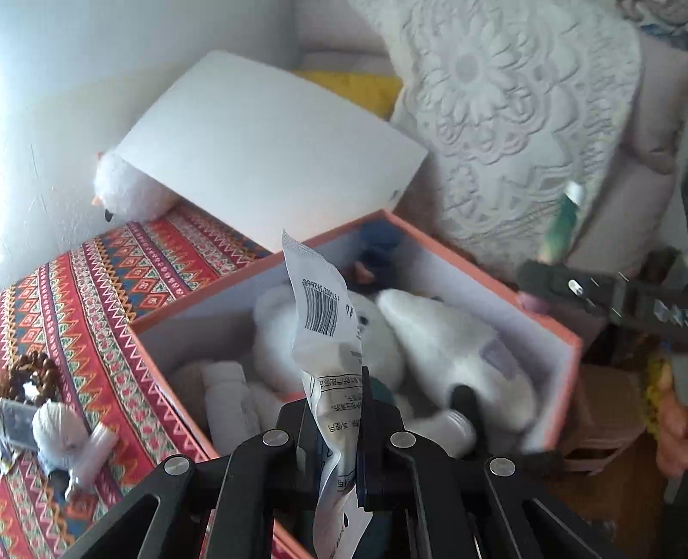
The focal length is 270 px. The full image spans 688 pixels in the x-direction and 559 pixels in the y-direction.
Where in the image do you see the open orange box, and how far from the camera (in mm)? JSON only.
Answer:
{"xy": [568, 344], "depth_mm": 222}

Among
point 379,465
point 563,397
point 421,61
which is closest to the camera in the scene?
point 379,465

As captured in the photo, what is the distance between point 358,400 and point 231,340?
234 mm

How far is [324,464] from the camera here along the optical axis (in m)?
0.073

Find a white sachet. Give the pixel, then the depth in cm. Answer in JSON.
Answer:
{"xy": [327, 340], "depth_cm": 9.7}

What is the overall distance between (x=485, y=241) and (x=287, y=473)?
0.520 meters

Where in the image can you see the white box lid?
(267, 142)

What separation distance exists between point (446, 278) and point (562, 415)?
0.762 ft

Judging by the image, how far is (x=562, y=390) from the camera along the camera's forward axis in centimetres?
19.0

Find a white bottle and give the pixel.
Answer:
(228, 396)

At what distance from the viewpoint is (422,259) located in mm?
373

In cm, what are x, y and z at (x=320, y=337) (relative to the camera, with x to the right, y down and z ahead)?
(-0.9, 1.8, 9.6)

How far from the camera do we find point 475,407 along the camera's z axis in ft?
0.662

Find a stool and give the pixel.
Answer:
(602, 413)

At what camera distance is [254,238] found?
443mm

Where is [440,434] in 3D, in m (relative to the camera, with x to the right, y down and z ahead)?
(0.073, 0.115, 0.183)

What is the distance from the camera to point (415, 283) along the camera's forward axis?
0.390 m

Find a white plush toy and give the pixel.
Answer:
[447, 348]

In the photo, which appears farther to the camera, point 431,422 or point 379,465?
point 431,422

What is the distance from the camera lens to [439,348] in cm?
25.5

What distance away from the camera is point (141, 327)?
18.3cm

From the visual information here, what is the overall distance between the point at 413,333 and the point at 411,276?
142 millimetres

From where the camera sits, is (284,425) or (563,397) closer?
(284,425)
